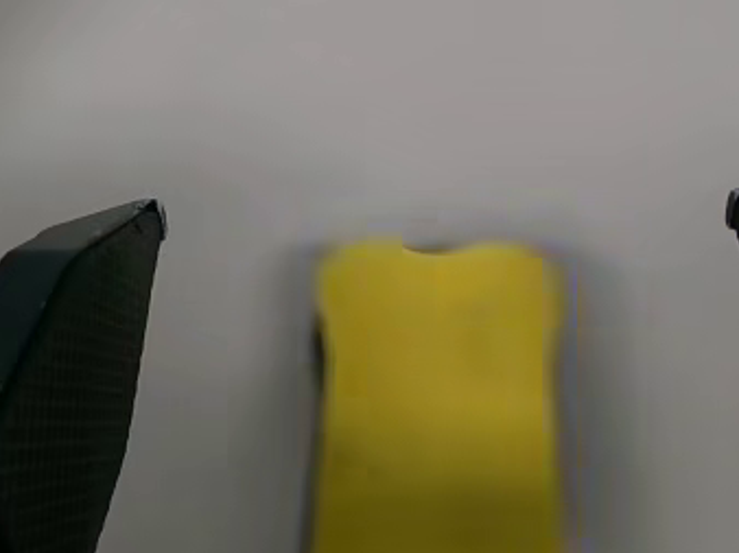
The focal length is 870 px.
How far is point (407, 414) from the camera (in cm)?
12.1
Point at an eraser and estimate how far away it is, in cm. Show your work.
Position in the image: (436, 451)
Endpoints: (313, 459), (558, 459)
Size in the image = 558 - 313 = 245 px
Real size: about 3.4 cm
Distance from the camera = focal length * real size / size in the image = 870 * 3.4 / 245 = 12.1 cm
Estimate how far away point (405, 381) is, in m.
0.124
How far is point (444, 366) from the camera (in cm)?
12.5
